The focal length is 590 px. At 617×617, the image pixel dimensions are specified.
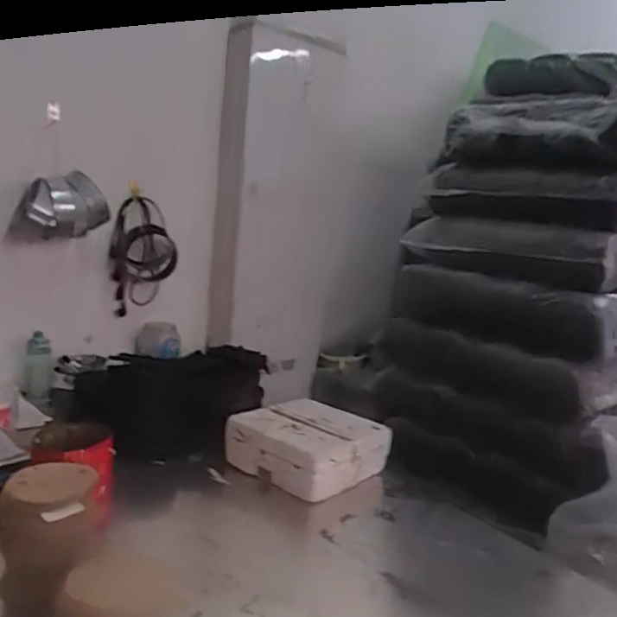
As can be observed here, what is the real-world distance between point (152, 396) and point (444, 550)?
874mm

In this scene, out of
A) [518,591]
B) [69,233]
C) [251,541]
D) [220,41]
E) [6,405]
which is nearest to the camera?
[518,591]

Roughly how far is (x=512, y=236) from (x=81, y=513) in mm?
1432

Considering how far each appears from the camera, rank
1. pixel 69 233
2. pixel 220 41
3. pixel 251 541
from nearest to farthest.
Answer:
pixel 251 541
pixel 69 233
pixel 220 41

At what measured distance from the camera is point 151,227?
194.3cm

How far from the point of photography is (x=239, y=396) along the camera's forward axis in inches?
64.87

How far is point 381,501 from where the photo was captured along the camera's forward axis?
4.565ft

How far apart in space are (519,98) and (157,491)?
1.503m

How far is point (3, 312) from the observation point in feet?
5.908

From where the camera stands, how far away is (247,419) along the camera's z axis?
1.522m

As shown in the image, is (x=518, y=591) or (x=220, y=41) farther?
(x=220, y=41)

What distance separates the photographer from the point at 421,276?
6.663 ft

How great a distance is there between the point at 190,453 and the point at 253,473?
0.633ft

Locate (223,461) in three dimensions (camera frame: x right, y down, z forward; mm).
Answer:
(-218, 393, 1503)

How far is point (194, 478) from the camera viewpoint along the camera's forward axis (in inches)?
58.25

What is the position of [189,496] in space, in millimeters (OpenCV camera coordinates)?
(-292, 462, 1443)

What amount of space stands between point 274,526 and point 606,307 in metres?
1.128

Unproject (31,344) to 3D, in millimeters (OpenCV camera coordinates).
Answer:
(-846, 110, 1794)

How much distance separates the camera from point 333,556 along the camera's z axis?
119.7 centimetres

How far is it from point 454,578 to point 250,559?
405mm

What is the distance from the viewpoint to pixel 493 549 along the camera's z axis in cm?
125.5

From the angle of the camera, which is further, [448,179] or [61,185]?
[448,179]

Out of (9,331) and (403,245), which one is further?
(403,245)
